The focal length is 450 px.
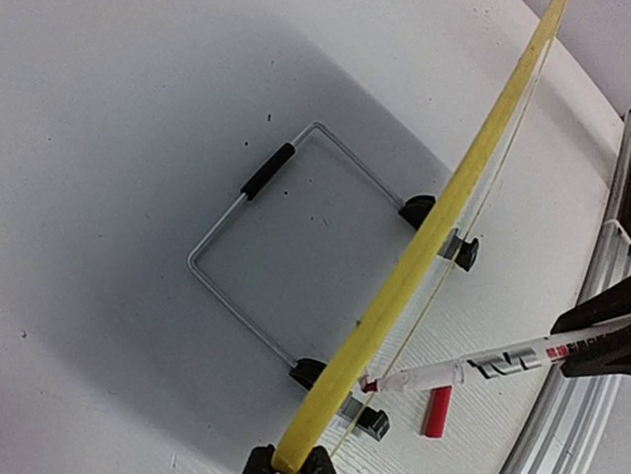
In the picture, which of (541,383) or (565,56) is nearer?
(541,383)

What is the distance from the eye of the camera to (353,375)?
0.248 feet

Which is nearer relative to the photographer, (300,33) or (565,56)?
(300,33)

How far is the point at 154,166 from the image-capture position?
0.29 m

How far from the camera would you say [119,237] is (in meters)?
0.27

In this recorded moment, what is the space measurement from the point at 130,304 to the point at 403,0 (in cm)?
43.1

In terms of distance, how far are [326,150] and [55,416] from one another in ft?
0.88

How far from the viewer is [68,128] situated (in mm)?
274

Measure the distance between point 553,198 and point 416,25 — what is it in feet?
0.80

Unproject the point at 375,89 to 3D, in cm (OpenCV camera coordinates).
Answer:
(5.6, -13.3, 39.4)

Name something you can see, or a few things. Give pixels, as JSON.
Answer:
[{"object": "wire stand", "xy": [228, 217]}]

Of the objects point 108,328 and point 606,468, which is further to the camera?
point 606,468

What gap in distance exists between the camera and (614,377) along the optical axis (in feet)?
1.30

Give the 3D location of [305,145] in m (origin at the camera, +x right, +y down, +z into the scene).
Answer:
(-0.007, -0.071, 0.344)

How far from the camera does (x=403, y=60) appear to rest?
42.4 cm

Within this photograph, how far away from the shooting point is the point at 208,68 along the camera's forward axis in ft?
1.09

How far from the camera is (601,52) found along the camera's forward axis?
59.6 centimetres

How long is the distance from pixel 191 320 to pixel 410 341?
0.525 feet
